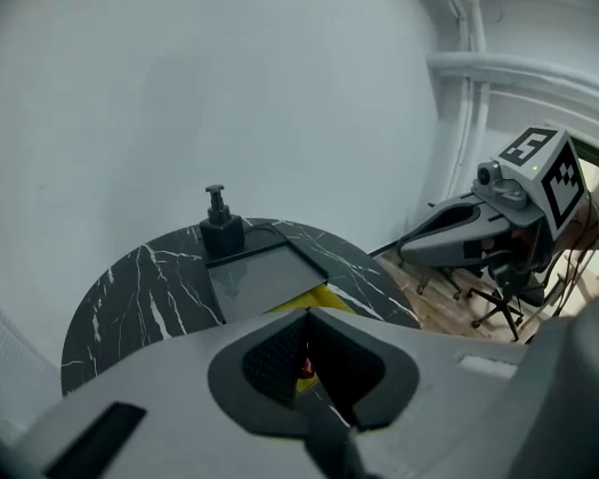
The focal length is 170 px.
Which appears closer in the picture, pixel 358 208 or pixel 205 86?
pixel 205 86

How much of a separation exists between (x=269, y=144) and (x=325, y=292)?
650 mm

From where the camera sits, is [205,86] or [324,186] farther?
[324,186]

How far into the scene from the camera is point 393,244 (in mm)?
1801

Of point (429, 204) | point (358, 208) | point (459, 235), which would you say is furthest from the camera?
point (429, 204)

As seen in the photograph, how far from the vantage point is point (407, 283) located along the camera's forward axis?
1379 mm

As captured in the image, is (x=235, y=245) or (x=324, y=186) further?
(x=324, y=186)

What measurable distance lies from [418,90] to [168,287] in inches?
76.66

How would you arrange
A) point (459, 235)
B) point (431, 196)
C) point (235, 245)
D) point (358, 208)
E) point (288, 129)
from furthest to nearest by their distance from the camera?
point (431, 196)
point (358, 208)
point (288, 129)
point (235, 245)
point (459, 235)

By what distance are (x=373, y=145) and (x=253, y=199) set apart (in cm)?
85.5

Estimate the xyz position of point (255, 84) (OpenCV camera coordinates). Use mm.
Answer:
(-185, -602, 514)

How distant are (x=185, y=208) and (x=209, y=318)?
1.649 ft

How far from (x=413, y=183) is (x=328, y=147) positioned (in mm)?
1192

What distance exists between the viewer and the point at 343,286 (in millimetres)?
405

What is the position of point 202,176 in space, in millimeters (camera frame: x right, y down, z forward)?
(-385, -241, 602)

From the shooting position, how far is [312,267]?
1.204 ft

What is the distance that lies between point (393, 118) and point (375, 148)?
0.292 meters

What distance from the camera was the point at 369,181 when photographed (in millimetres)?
1121

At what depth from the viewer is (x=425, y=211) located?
1.742m

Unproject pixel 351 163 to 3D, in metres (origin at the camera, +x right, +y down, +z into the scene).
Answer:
(0.322, -0.463, 0.962)

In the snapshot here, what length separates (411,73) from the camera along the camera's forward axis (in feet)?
2.669

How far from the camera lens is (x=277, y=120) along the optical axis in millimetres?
638

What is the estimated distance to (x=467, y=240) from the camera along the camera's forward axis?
0.339ft
